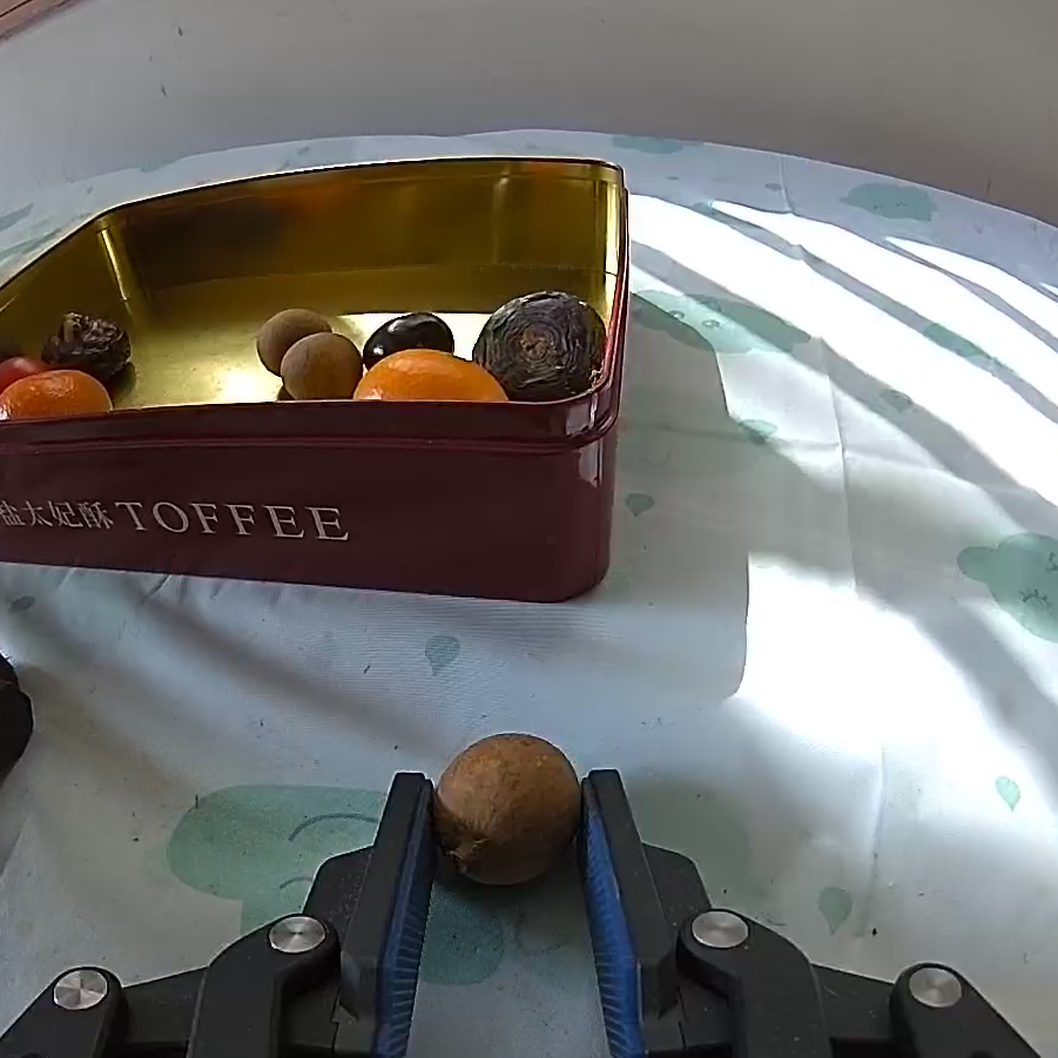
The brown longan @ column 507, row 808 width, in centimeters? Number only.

2.3

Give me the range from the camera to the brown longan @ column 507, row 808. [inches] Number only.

4.2

